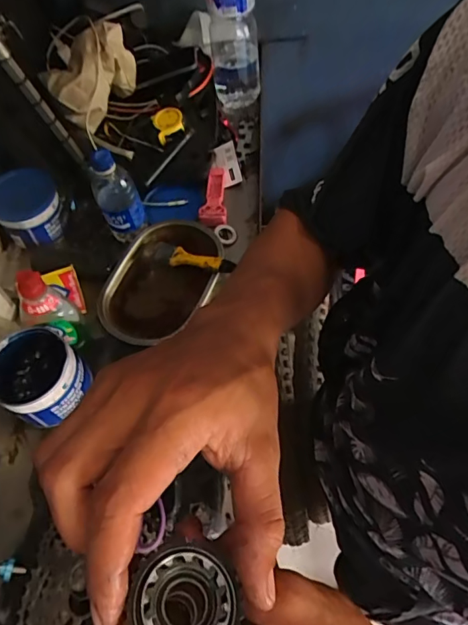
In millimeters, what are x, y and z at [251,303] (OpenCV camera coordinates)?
(11, -6, 292)

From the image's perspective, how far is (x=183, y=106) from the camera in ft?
2.568

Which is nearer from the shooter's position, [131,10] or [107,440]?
[107,440]

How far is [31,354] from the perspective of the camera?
0.612m

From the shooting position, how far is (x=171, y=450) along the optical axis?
0.625ft

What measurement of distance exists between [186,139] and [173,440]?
26.79 inches

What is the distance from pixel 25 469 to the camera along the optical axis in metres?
0.587

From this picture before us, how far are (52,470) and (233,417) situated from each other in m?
0.080

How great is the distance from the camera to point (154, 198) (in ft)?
2.546

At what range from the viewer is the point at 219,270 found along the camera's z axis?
0.678 metres

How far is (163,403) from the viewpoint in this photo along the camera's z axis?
195 mm

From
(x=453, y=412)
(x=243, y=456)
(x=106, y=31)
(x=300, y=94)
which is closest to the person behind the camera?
(x=243, y=456)

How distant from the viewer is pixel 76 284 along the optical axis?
69.7 cm

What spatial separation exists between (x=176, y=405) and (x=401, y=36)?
4.015 feet

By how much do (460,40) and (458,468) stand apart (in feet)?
0.825

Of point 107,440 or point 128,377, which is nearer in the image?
point 107,440

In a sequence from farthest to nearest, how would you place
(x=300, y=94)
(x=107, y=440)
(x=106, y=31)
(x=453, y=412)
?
(x=300, y=94) → (x=106, y=31) → (x=453, y=412) → (x=107, y=440)

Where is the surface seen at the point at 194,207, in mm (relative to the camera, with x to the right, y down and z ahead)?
(-70, -183, 783)

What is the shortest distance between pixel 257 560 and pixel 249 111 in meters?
0.862

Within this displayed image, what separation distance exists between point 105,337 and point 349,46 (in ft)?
2.873

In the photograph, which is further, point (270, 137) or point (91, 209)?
point (270, 137)

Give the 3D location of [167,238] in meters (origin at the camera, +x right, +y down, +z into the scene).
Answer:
(-0.109, -0.120, 0.733)

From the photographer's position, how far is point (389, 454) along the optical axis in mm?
365
